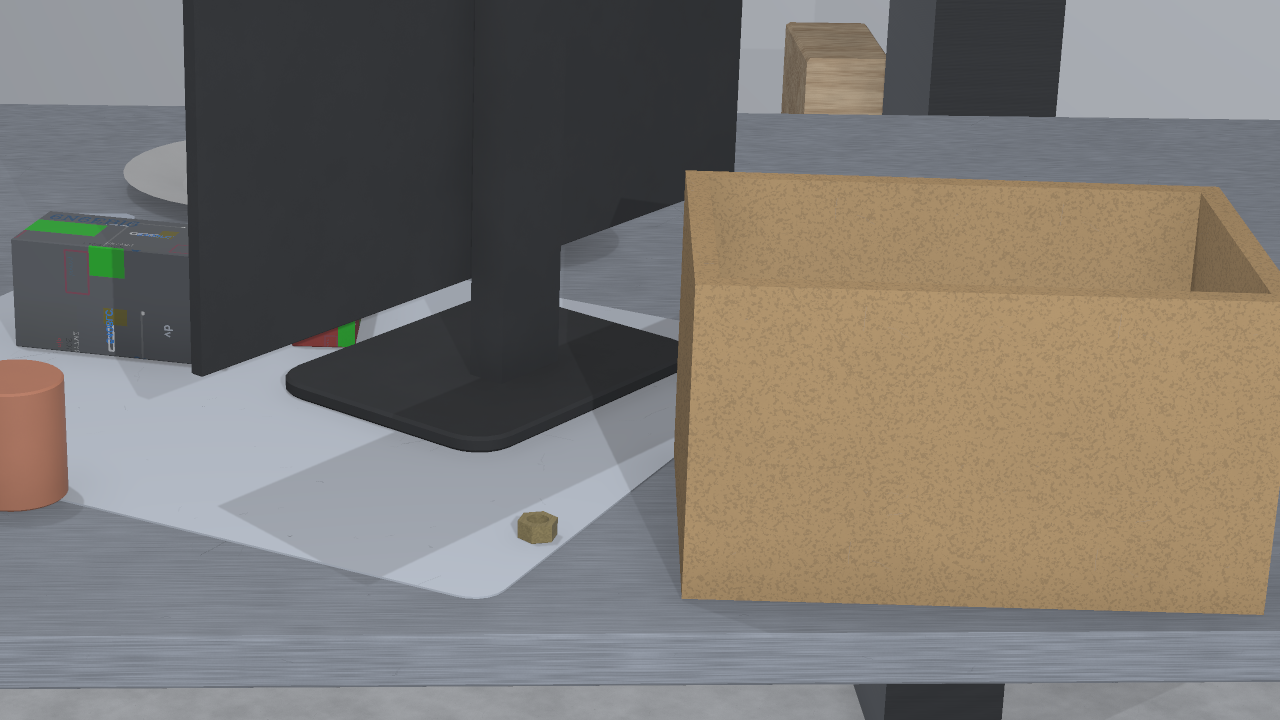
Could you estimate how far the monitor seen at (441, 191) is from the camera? 1.61 meters
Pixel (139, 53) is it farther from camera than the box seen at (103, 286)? yes
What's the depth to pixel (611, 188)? 1.75 meters
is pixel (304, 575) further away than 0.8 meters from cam yes
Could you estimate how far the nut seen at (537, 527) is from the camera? 1.46 meters
